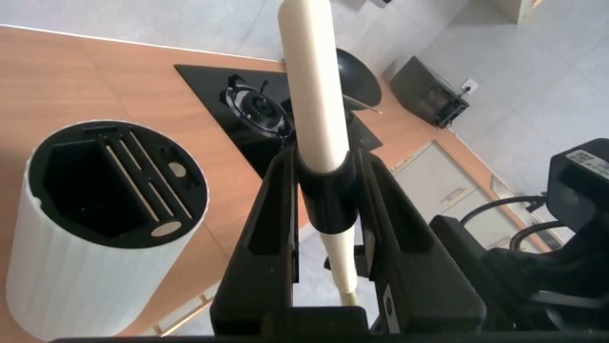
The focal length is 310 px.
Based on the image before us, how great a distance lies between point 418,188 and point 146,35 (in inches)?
56.63

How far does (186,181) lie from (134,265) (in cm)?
9.6

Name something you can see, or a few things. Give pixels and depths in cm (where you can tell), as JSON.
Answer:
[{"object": "handle", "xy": [309, 77]}, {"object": "holder", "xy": [77, 276], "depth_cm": 24.1}]

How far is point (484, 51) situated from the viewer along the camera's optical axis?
166.2 centimetres

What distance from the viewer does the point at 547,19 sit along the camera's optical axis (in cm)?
148.8

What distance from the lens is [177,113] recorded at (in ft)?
2.260

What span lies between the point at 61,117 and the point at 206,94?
12.70 inches

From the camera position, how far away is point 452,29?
1.723m

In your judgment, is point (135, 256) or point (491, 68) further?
point (491, 68)

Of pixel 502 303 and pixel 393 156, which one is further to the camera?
pixel 393 156

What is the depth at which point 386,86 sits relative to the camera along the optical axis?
5.756ft

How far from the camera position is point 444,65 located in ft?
5.853

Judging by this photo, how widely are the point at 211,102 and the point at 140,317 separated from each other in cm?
51.3

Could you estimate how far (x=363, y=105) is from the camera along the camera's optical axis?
1.219 metres

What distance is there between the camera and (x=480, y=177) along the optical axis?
5.364ft

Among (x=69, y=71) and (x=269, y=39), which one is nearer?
(x=69, y=71)

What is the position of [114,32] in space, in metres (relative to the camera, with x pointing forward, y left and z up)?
(0.710, 0.433, 0.330)

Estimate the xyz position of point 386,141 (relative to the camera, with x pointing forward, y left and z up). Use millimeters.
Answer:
(1209, -331, 133)
